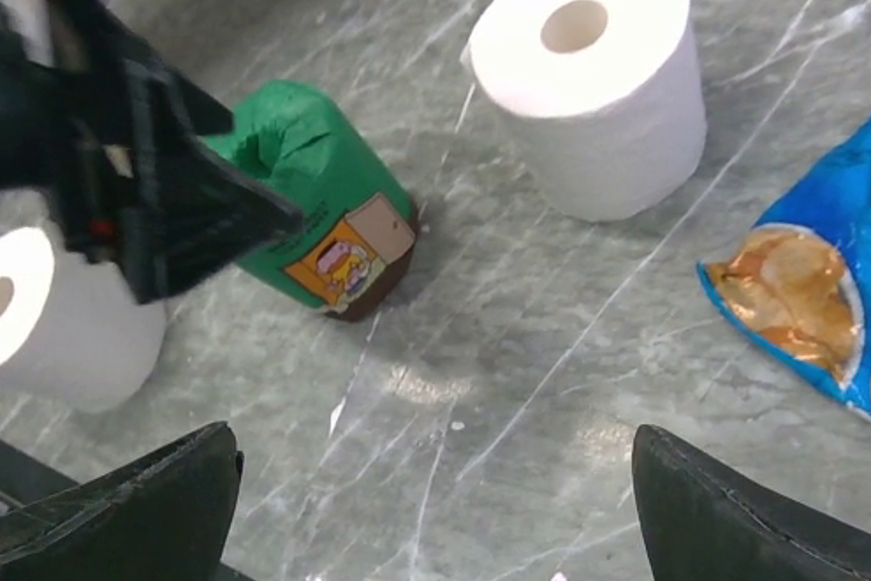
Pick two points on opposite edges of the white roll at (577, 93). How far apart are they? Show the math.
Physical size: about 9.9 cm
Opposite edges: (510, 134), (692, 26)
Size in the image = sqrt((692 - 510)^2 + (134 - 26)^2) = 212 px
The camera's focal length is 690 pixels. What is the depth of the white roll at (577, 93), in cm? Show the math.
Distance from the camera = focal length * physical size / size in the image = 690 * 9.9 / 212 = 32.2 cm
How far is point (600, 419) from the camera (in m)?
0.381
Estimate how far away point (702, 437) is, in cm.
35.6
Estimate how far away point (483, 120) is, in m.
0.485
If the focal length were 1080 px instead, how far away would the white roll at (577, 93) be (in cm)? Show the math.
Distance from the camera = focal length * physical size / size in the image = 1080 * 9.9 / 212 = 50.4 cm
